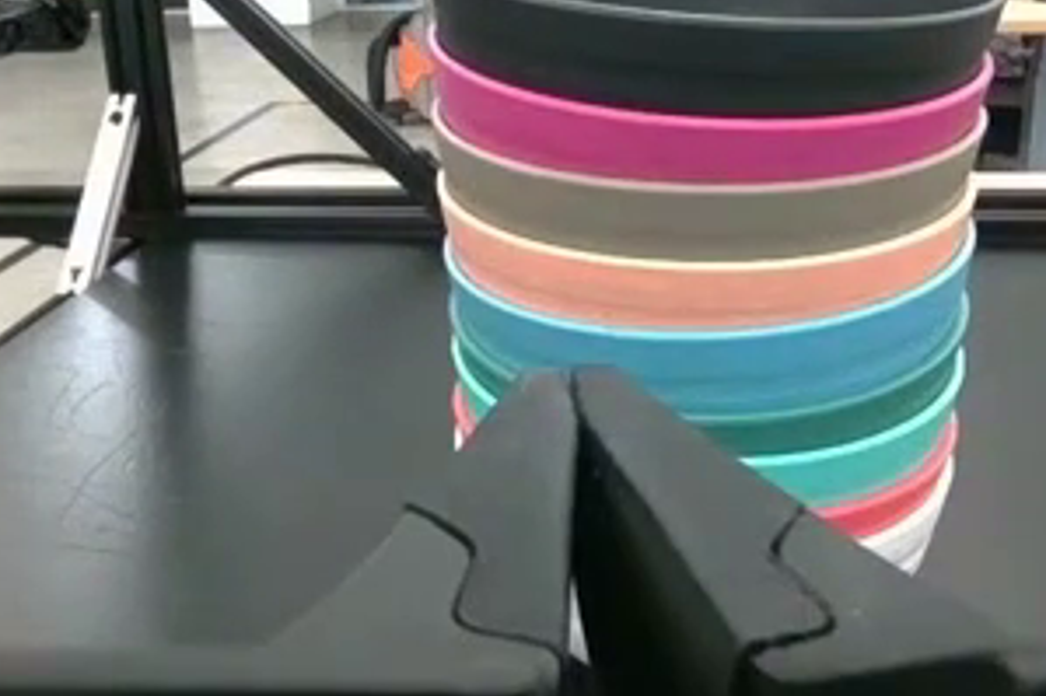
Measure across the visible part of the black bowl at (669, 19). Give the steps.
Real size: about 13.7 cm
Opposite edges: (433, 6), (992, 37)
Size in pixels = sqrt((992 - 433)^2 + (37 - 6)^2) = 560 px
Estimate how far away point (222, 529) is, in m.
0.468
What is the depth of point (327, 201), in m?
0.888
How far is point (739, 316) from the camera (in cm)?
27.3
